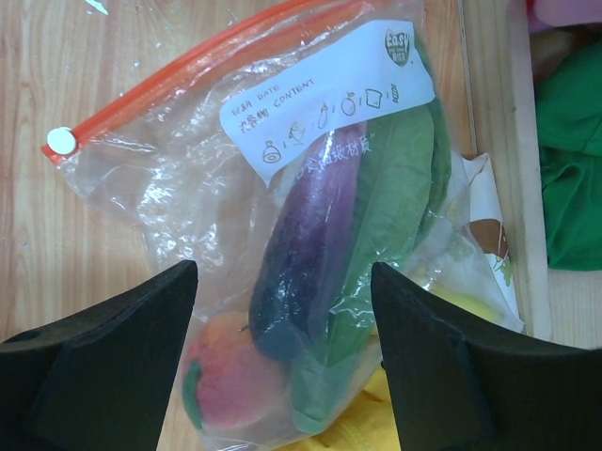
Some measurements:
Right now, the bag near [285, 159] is 3.1 in from the gripper tips.
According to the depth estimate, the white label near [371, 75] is 7.7 in from the camera.
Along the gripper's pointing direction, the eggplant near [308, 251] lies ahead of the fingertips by 1.2 in.
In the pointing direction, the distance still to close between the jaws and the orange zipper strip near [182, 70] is 4.5 in.
